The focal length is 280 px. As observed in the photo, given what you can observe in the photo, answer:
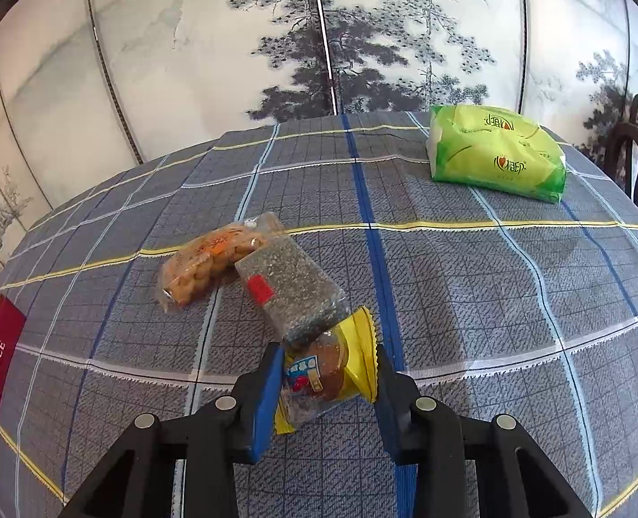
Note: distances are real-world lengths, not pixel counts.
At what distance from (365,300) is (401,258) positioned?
3.8 centimetres

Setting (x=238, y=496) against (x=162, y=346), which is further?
(x=162, y=346)

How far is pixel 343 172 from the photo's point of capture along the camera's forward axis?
0.257 meters

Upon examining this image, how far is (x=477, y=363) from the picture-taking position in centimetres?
11.2

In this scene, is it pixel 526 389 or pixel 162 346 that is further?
pixel 162 346

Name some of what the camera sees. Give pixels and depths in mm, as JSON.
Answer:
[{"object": "green tissue pack", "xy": [496, 153], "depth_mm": 185}, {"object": "grey seeded bar", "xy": [294, 290], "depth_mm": 131}, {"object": "yellow snack packet", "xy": [323, 375], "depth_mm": 99}]

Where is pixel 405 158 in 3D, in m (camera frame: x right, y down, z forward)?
(0.089, -0.106, 0.265)

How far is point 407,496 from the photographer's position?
77 millimetres

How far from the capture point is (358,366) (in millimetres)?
97

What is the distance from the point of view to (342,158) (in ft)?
0.920

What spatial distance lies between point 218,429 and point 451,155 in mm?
238

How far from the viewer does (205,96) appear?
484mm

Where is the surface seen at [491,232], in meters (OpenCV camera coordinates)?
(0.127, -0.022, 0.175)

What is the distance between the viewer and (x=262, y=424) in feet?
0.227

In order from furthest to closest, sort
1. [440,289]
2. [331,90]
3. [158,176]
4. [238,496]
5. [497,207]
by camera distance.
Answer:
[331,90] > [158,176] > [497,207] > [440,289] > [238,496]

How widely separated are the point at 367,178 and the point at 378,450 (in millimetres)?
216

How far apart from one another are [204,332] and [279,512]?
108 millimetres

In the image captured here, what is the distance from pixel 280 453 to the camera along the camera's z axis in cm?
9.9
